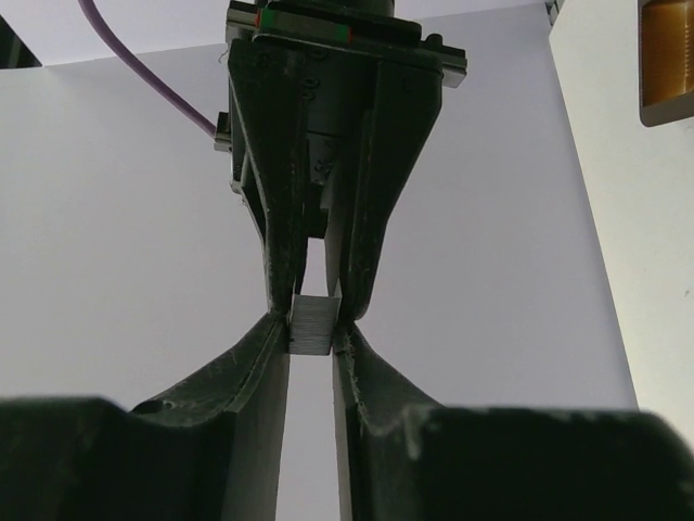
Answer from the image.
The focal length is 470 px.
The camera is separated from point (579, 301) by 67.9 cm.
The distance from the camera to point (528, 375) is 65.0 cm.
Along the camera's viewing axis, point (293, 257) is 12.6 cm out.
